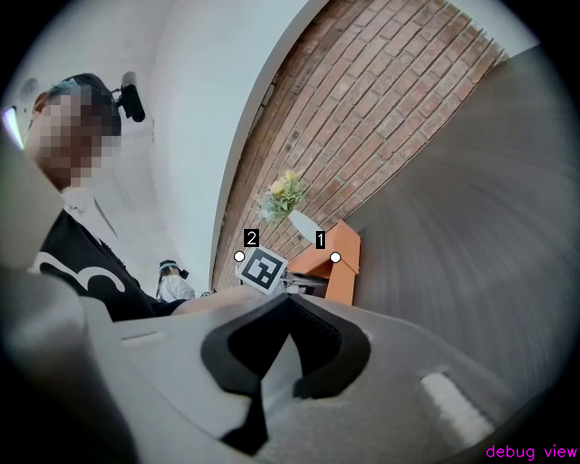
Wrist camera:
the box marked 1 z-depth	267 mm
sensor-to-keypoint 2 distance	1418 mm
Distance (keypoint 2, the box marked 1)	1344 mm
